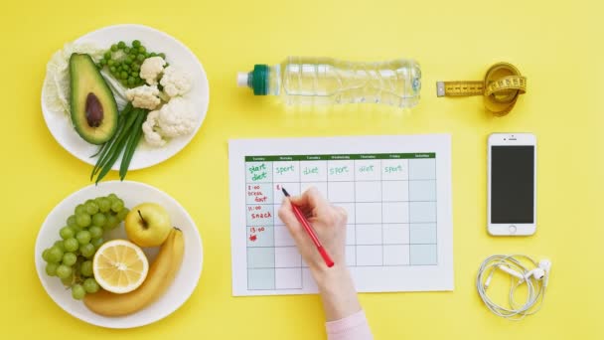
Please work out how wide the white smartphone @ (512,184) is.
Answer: about 6.5 cm
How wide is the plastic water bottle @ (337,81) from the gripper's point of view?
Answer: about 5.6 cm
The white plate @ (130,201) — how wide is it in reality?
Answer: about 22.1 cm
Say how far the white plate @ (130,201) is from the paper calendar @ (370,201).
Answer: about 32.3 cm
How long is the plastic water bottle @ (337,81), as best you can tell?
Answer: about 24.4 cm
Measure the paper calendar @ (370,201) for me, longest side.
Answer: about 29.9 cm
